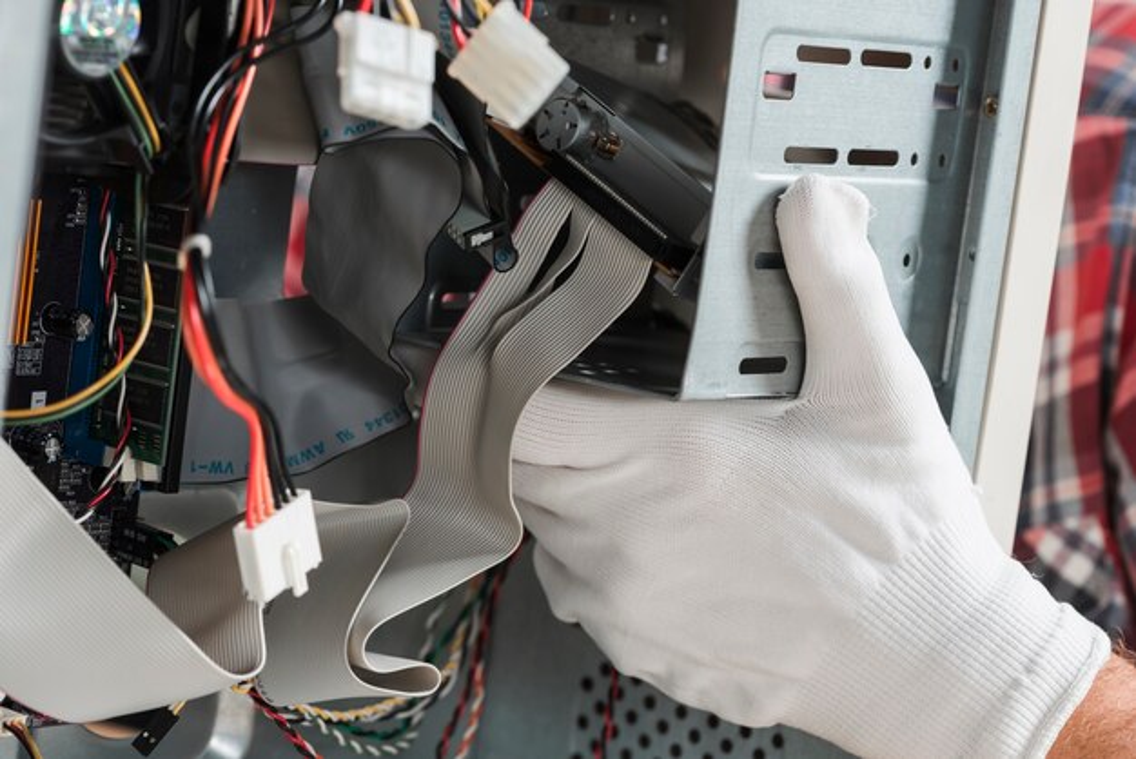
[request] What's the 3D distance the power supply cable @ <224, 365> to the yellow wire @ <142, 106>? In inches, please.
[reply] 3.7
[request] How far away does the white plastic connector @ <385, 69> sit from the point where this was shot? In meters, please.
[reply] 0.606
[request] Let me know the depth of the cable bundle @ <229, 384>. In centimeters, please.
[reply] 61.9
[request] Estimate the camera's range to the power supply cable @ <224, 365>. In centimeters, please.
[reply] 61.5
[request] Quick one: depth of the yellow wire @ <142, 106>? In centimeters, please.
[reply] 65.4
